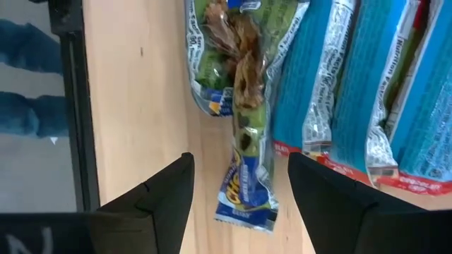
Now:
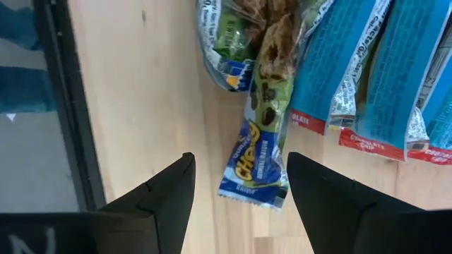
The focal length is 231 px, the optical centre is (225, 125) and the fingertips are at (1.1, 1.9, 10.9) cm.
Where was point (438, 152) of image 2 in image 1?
[412, 179]
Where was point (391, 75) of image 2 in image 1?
[349, 101]
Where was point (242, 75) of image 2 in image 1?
[222, 101]
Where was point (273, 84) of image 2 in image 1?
[245, 112]
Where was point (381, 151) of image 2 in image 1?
[351, 175]
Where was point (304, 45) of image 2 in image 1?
[277, 81]
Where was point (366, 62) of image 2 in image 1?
[336, 90]
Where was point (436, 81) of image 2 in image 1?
[402, 108]
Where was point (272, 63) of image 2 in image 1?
[243, 94]
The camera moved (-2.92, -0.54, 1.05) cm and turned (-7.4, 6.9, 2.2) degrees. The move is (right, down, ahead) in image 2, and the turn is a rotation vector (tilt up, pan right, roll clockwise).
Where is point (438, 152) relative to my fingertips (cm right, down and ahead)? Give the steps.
Same point in image 1: (412, 179)
Lens distortion: small
With the camera's turn undone = (412, 179) rotated by (7.4, -6.9, -2.2) degrees = (368, 139)
Shift in x = 368 - 438 = -70 px
Pixels from centre = 368 - 225 = 143 px
Depth = (focal length · move right - pixels from centre · move ahead) / shift = (231 · (-2.92) - 143 · 1.05) / (-70) = (-674.52 - 150.15) / (-70) = -824.67 / (-70) = 11.8 cm
Right of the camera = (x - centre x) · depth / focal length = (438 - 225) · 11.8 / 231 = 10.9 cm
Down from the camera = (y - centre y) · depth / focal length = (152 - 125) · 11.8 / 231 = 1.4 cm
Offset = (right, down, depth) - fingertips = (10.9, 1.4, 11.8) - (1.1, 1.9, 10.9) = (9.8, -0.5, 0.9) cm
Between the fingers? no
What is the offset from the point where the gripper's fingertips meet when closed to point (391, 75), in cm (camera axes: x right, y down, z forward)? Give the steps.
Same point in image 1: (349, 101)
Lens distortion: small
With the camera's turn undone = (349, 101) rotated by (7.4, -6.9, -2.2) degrees = (316, 68)
Shift in x = 316 - 391 = -75 px
Pixels from centre = 316 - 225 = 91 px
Depth = (focal length · move right - pixels from centre · move ahead) / shift = (231 · (-2.92) - 91 · 1.05) / (-75) = (-674.52 - 95.55) / (-75) = -770.07 / (-75) = 10.3 cm
Right of the camera = (x - centre x) · depth / focal length = (391 - 225) · 10.3 / 231 = 7.4 cm
Down from the camera = (y - centre y) · depth / focal length = (75 - 125) · 10.3 / 231 = -2.2 cm
Offset = (right, down, depth) - fingertips = (7.4, -2.2, 10.3) - (1.1, 1.9, 10.9) = (6.3, -4.1, -0.6) cm
Between the fingers? no
